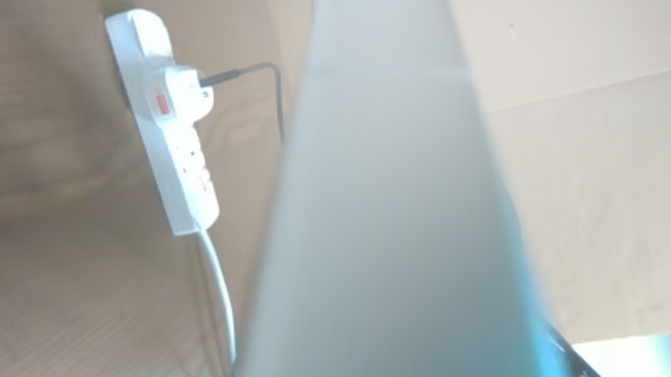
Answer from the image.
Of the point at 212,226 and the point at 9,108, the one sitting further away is the point at 212,226.
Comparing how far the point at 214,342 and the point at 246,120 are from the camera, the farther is the point at 246,120.
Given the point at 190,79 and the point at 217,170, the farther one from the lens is the point at 217,170.
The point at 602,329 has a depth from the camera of 33.4 inches.
